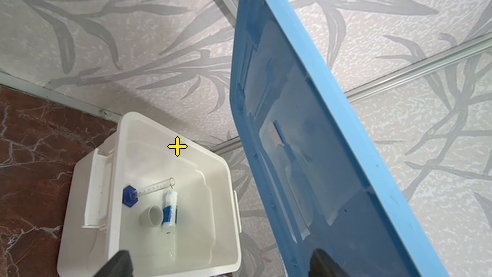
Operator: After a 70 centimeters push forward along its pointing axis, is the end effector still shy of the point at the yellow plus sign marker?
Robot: no
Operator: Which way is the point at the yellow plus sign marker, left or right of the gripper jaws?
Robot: left
